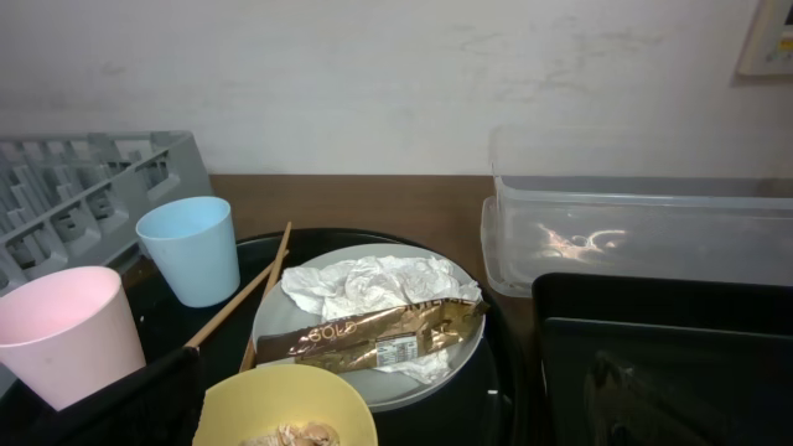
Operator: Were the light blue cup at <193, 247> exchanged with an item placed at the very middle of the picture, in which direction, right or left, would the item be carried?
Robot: left
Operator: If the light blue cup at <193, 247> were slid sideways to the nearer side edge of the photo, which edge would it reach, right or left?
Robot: left
